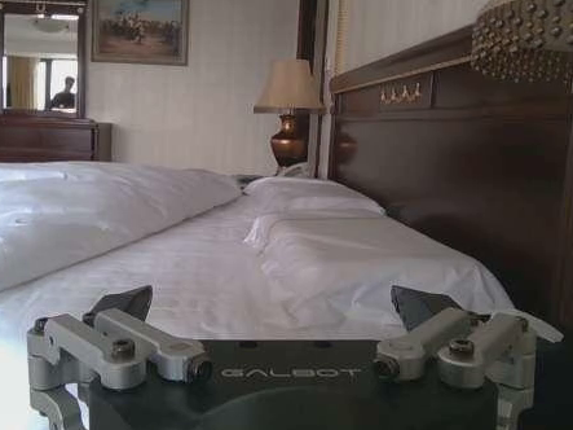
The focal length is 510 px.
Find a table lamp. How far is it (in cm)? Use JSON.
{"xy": [287, 95], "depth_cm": 299.6}
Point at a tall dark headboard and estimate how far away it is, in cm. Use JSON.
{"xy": [497, 169], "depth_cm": 112.1}
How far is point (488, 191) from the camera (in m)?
1.157
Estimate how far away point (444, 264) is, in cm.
96.8
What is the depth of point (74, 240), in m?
1.206
